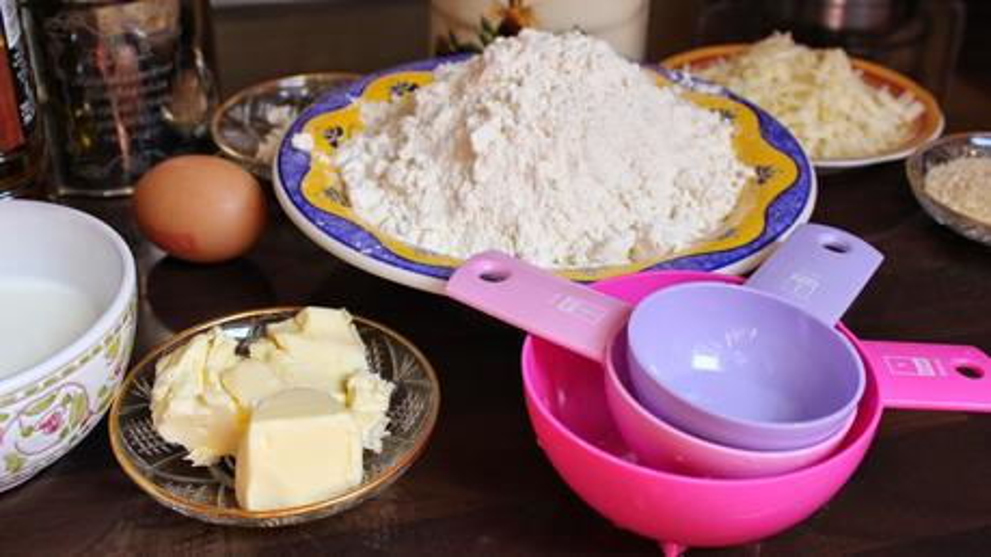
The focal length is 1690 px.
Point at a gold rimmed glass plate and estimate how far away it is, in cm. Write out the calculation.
Pixel: (219, 480)
Endpoints: (115, 454), (439, 402)
Size in the image = √((439 - 115)² + (454 - 402)²) = 328 px
True size ≈ 12.4 cm
Distance = focal length × true size / size in the image = 1690 × 12.4 / 328 = 63.9 cm
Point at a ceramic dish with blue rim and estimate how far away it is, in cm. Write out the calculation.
Pixel: (432, 268)
Endpoints: (273, 178), (812, 191)
Size in the image = √((812 - 273)² + (191 - 178)²) = 539 px
True size ≈ 23.7 cm
Distance = focal length × true size / size in the image = 1690 × 23.7 / 539 = 74.3 cm
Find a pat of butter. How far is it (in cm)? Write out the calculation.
Pixel: (270, 368)
Endpoints: (152, 402), (368, 365)
Size in the image = √((368 - 152)² + (402 - 365)²) = 219 px
True size ≈ 8.4 cm
Distance = focal length × true size / size in the image = 1690 × 8.4 / 219 = 64.8 cm
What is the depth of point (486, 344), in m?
0.730
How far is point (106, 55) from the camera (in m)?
0.788
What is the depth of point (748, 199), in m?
0.753
